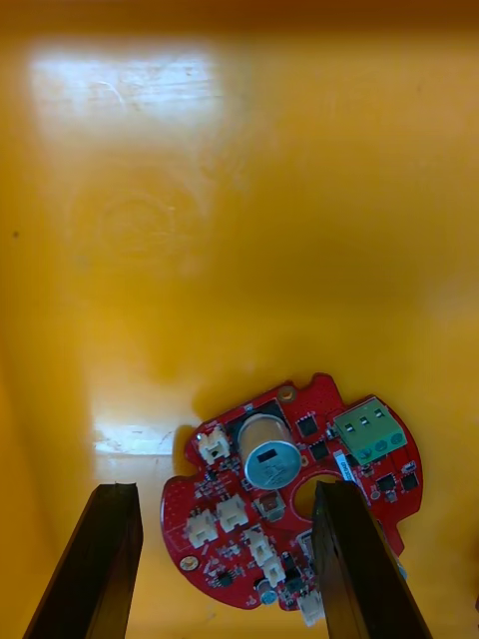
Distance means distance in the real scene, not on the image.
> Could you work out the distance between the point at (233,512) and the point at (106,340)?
Approximately 6.6 cm.
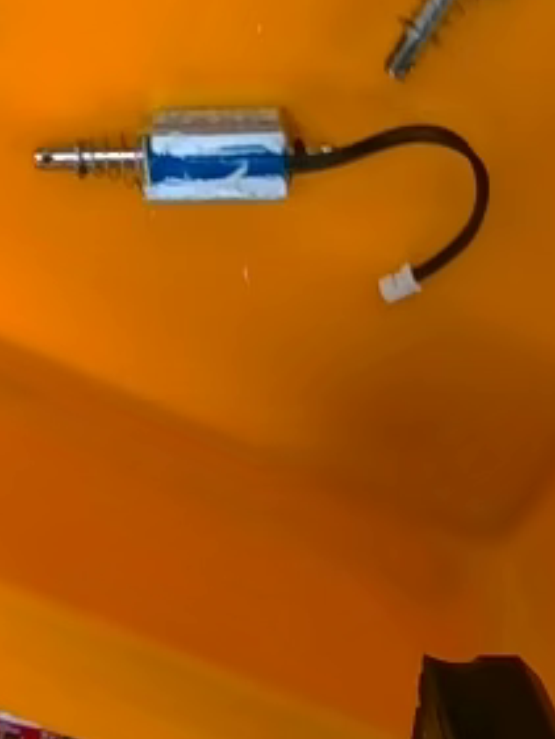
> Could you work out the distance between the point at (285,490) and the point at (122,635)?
Approximately 6.6 cm.
